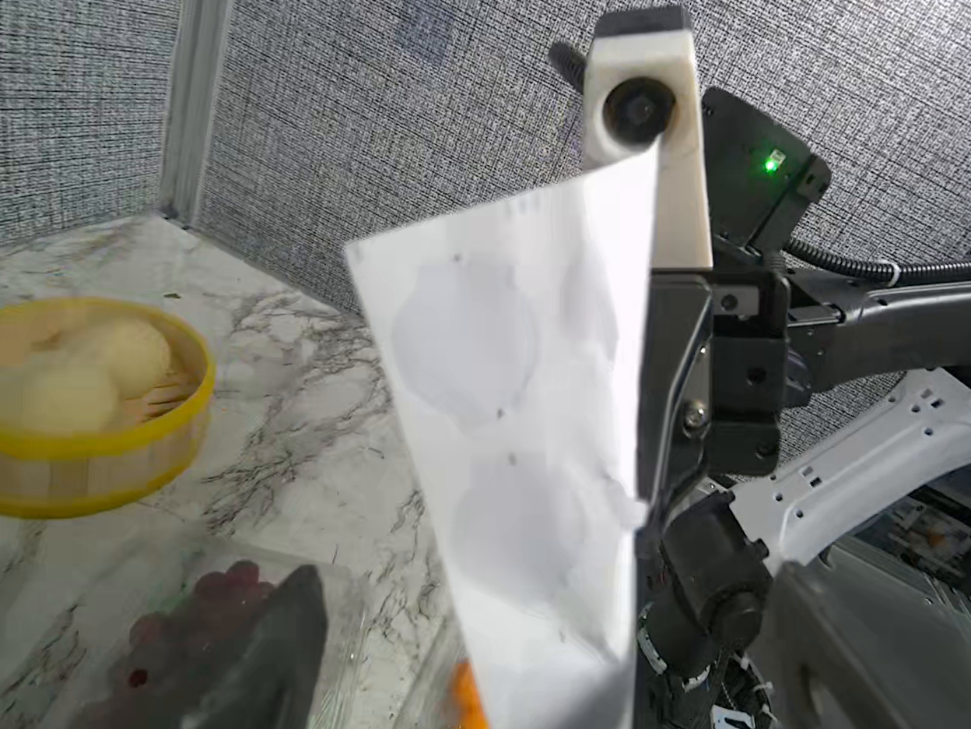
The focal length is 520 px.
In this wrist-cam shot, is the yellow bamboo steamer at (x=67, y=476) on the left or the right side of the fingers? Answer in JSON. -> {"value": "left"}
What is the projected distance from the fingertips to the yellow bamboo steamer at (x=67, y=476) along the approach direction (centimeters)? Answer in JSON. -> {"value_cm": 18.9}
